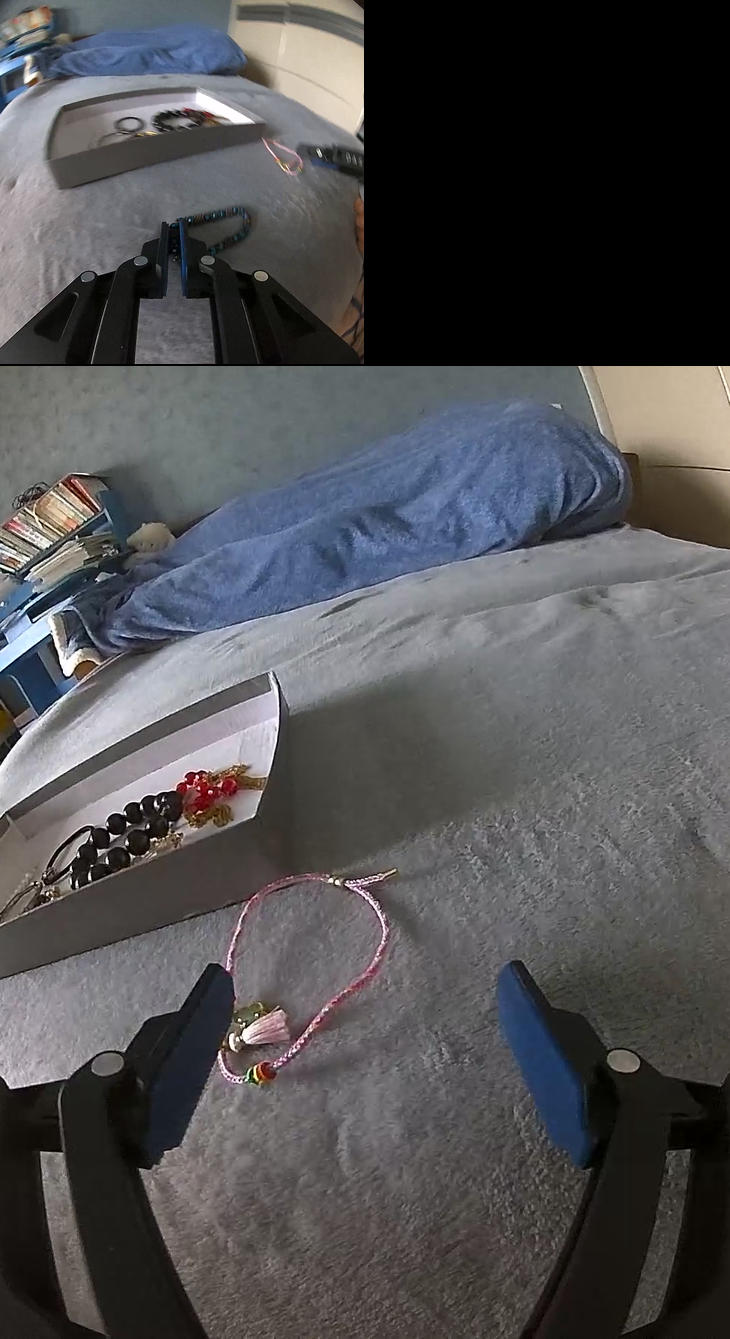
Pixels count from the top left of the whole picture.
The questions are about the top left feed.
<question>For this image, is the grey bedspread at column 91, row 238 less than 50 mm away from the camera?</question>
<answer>No.</answer>
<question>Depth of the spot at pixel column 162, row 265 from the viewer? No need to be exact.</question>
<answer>Approx. 8 cm.</answer>
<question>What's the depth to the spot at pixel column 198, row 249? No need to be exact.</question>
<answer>Approx. 9 cm.</answer>
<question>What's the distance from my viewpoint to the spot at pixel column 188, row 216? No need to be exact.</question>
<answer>Approx. 13 cm.</answer>
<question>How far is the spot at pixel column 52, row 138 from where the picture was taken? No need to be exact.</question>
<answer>Approx. 16 cm.</answer>
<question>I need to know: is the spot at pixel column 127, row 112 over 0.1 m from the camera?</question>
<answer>Yes.</answer>
